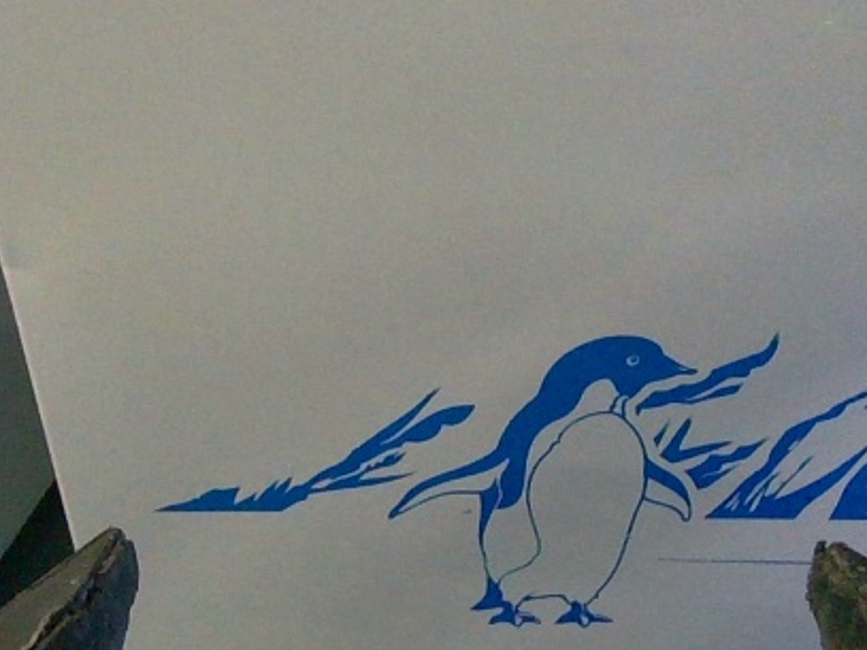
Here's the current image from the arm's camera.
**Question:** fingertips to the white penguin-printed fridge at (461, 122) under 28 cm? Answer in JSON.
**Answer:** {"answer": true}

